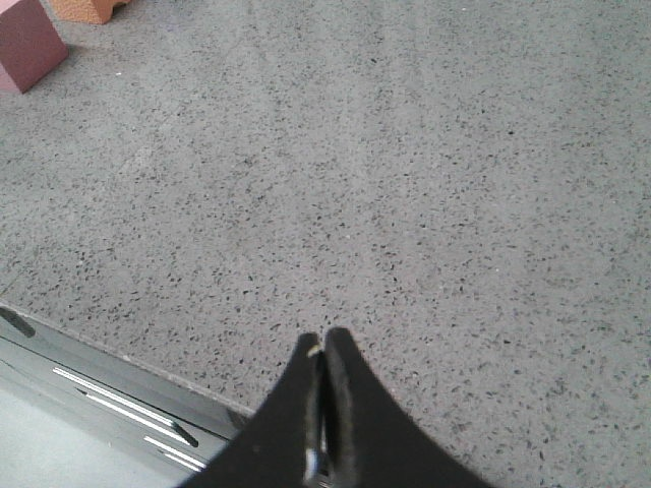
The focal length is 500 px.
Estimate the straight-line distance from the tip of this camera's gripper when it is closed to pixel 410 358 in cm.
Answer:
11.3

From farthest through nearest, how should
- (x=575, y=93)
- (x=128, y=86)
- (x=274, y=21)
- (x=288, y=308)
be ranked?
1. (x=274, y=21)
2. (x=128, y=86)
3. (x=575, y=93)
4. (x=288, y=308)

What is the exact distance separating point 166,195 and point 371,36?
209 millimetres

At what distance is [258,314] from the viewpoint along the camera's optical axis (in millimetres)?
248

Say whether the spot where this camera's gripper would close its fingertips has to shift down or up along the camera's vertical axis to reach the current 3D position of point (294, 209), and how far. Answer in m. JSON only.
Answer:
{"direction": "up", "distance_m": 0.046}

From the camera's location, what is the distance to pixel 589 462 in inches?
7.34

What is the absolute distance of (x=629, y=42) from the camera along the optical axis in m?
0.34

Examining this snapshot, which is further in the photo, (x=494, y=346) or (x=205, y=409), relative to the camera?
(x=205, y=409)

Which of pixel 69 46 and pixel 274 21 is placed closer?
pixel 274 21

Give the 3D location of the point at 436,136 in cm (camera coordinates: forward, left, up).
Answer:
(31.3, -6.7, 6.1)

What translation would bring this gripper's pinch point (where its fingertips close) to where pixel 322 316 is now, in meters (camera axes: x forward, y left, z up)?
(0.125, 0.004, -0.009)

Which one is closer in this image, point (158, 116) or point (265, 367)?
point (265, 367)

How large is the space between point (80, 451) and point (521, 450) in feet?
3.50

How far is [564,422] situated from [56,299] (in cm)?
25.5

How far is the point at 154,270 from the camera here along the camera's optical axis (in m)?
0.28

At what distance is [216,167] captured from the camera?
1.067 feet

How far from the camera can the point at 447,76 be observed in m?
0.35

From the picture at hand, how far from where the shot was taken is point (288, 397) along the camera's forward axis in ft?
0.28

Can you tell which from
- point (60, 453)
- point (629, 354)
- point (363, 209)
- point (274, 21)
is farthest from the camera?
point (60, 453)

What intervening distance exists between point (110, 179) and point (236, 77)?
12.6 cm

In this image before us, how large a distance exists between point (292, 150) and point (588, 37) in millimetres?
226

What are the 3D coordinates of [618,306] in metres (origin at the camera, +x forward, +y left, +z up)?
(0.224, -0.129, -0.033)

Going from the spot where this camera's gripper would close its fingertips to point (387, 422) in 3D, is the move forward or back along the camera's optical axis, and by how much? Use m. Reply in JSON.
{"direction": "back", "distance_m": 0.041}

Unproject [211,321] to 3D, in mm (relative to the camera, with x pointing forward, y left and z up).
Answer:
(250, 59, -44)

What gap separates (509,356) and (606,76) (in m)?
0.21

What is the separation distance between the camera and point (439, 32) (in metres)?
0.39

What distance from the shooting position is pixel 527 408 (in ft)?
0.66
